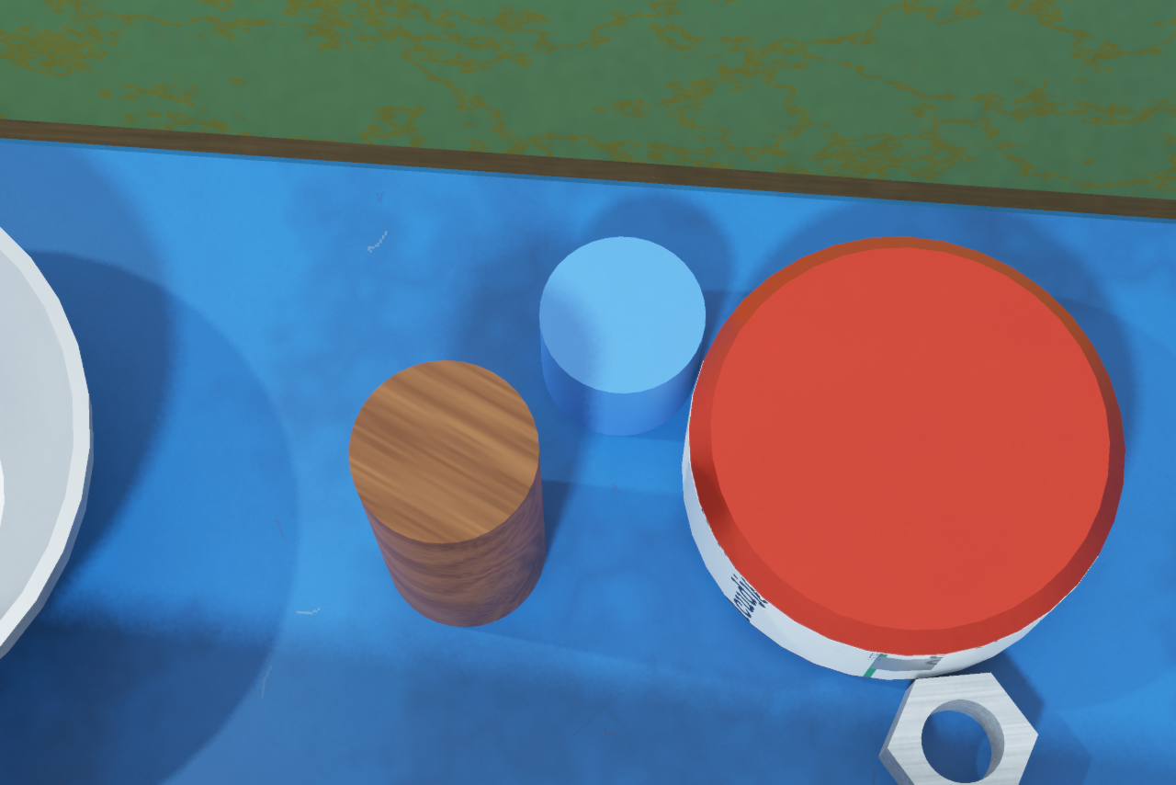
the cylinder @ (452, 490) distance from viewpoint = 35.5 centimetres
the nut @ (969, 701) camera depth = 40.5 centimetres
the can @ (900, 457) distance from lens = 39.7 centimetres
depth to the cap @ (621, 335) = 41.0 centimetres
the spot at (700, 620) depth value = 42.2 centimetres
nearest to cam (the spot at (387, 441)|the spot at (616, 177)) = the spot at (387, 441)
the spot at (1014, 200) / the can @ (900, 457) distance = 91.1 centimetres
